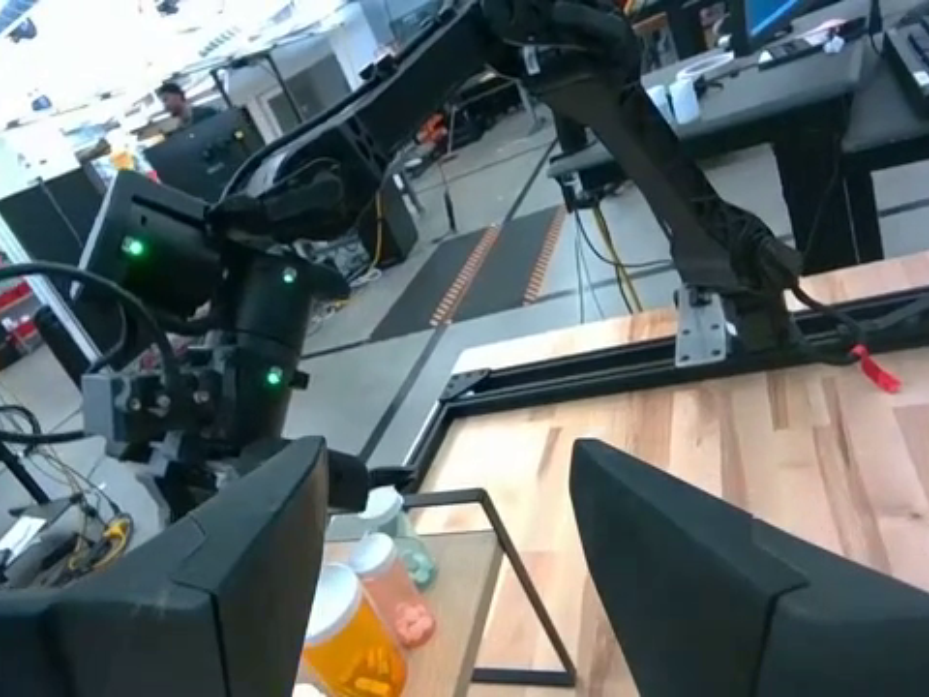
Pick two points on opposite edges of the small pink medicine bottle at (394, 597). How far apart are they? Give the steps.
Real size ≈ 6.7 cm
Edges: (362, 538), (420, 645)
Size in pixels = √((420 - 362)² + (645 - 538)²) = 122 px
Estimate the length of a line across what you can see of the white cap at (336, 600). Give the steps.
Real size ≈ 3.6 cm
Edges: (326, 640), (345, 565)
Size in pixels = √((345 - 326)² + (640 - 565)²) = 77 px
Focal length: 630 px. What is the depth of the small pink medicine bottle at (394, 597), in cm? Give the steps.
Depth = focal length · real size / size in pixels = 630 · 6.7 / 122 = 34.6 cm
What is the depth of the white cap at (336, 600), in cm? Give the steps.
Depth = focal length · real size / size in pixels = 630 · 3.6 / 77 = 29.5 cm
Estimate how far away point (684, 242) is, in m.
0.568
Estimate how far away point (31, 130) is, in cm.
431.7
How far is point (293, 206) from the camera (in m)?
0.345
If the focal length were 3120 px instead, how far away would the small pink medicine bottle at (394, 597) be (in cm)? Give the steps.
Depth = focal length · real size / size in pixels = 3120 · 6.7 / 122 = 171.3 cm
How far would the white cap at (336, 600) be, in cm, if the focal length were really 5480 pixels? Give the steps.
Depth = focal length · real size / size in pixels = 5480 · 3.6 / 77 = 256.2 cm
